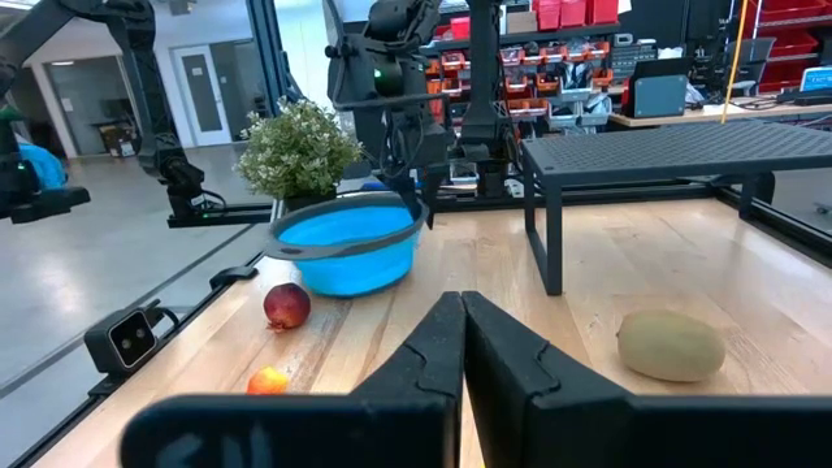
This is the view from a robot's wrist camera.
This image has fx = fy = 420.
Quick one: fingertip distance to the fruit at pixel x=671, y=349?
[a] 58.8 cm
[b] 27.4 cm
-> [b] 27.4 cm
How far in front of the end effector tip, along its axis, is the blue bowl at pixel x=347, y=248?
[a] 15.5 cm
[b] 29.7 cm
-> [b] 29.7 cm
Could you work out how far sideways the hand has to go to line up with the blue bowl?
[a] right: 8.2 cm
[b] left: 8.2 cm
-> [b] left: 8.2 cm
